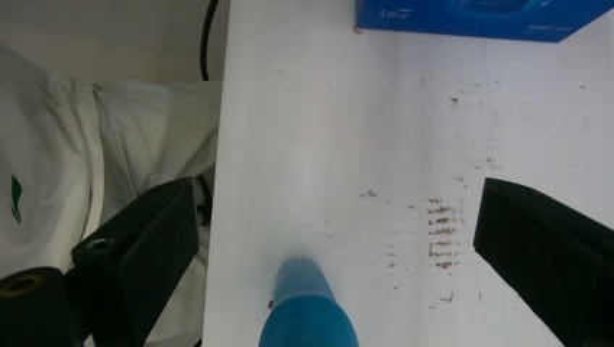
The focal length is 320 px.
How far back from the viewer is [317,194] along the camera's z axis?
328 millimetres

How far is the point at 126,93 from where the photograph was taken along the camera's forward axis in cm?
46.2

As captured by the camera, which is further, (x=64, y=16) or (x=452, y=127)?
(x=64, y=16)

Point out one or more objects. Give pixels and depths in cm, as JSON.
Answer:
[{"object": "blue box", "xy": [481, 15], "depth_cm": 32.6}]

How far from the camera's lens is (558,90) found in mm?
358

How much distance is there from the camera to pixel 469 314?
1.030 ft

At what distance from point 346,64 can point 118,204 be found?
1.149 feet

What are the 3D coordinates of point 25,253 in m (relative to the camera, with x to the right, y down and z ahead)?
(-0.310, 0.089, 0.345)

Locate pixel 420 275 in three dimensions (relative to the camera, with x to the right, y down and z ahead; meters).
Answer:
(0.116, 0.104, 0.318)

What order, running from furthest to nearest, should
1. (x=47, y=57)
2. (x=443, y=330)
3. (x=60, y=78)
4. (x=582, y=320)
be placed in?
(x=47, y=57), (x=60, y=78), (x=443, y=330), (x=582, y=320)

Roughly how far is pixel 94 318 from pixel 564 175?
429 millimetres

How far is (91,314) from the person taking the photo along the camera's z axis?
0.061m

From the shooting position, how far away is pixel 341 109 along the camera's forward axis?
0.344 meters

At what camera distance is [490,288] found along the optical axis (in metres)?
0.319

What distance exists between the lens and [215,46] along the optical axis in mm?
1040

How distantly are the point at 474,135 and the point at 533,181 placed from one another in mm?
81

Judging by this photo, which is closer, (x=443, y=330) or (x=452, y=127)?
(x=443, y=330)

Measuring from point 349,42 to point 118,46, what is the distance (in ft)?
3.280
